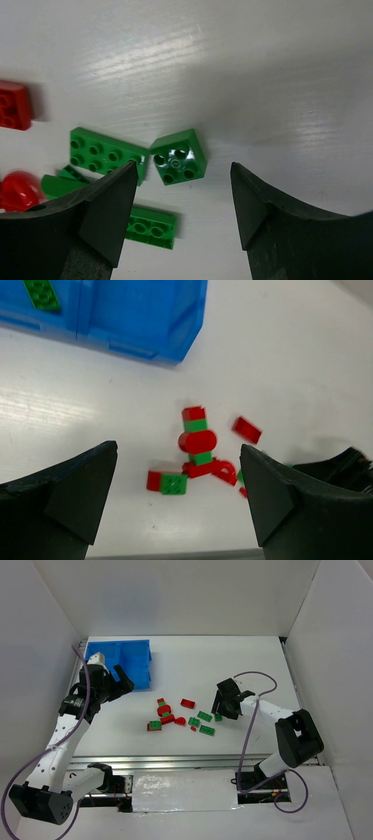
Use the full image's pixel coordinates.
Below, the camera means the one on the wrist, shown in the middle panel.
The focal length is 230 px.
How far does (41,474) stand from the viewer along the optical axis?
8.9 cm

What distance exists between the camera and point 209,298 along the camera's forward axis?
44.6cm

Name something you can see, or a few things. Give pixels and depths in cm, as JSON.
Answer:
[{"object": "bin", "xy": [140, 315], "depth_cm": 38.2}, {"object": "green plate", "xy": [40, 292], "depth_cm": 30.6}]

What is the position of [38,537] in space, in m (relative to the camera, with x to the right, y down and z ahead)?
(-0.047, 0.037, 0.072)

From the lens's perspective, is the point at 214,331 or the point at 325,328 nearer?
the point at 214,331

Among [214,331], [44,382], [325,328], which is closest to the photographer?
[44,382]

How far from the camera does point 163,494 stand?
39.5cm

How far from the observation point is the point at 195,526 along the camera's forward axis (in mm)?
421

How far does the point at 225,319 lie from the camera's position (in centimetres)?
46.1

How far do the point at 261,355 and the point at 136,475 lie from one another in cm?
36.1

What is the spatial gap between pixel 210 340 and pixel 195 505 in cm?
31.5

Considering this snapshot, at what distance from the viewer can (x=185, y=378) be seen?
1.373ft

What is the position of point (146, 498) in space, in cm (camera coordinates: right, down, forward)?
(-6.7, 12.8, 38.3)

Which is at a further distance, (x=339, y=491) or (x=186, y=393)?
(x=186, y=393)

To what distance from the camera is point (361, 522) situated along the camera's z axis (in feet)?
0.164

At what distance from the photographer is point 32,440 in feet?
1.036

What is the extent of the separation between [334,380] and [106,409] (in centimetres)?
58.9

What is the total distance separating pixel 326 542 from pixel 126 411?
343mm
